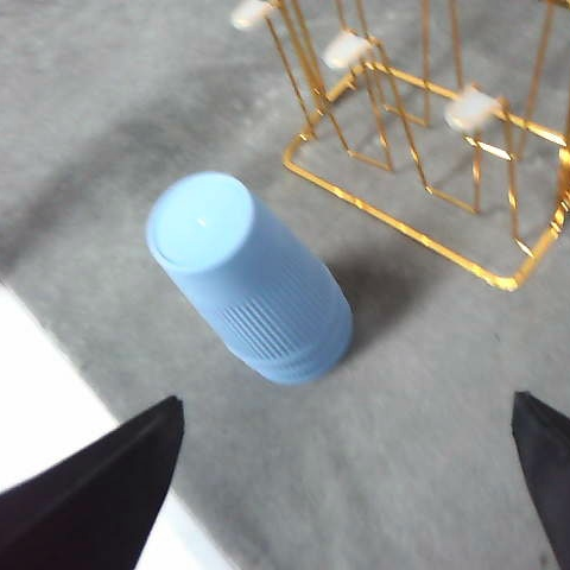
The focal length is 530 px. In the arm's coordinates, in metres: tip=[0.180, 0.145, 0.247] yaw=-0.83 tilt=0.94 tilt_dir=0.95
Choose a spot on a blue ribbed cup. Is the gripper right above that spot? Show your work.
Blue ribbed cup: pixel (271, 299)
Going straight down, the gripper lands at: (451, 530)
Offset right in the picture ~ -0.078 m
Offset up in the picture ~ 0.105 m
Picture right, in the arm's axes = (cos(yaw), sin(yaw)) = (cos(-0.83), sin(-0.83)) = (0.675, -0.738)
Picture up, in the arm's axes = (-sin(yaw), cos(yaw)) = (0.738, 0.675)
Move = offset right * picture right + offset up * picture up = -0.078 * (0.675, -0.738) + 0.105 * (0.738, 0.675) = (0.025, 0.128) m
New position = tip + move = (0.180, 0.145) + (0.025, 0.128) = (0.205, 0.273) m
Distance to move = sqrt(0.025**2 + 0.128**2) = 0.130 m
Lined up (within 0.02 m)? 0.130 >= 0.02, so no
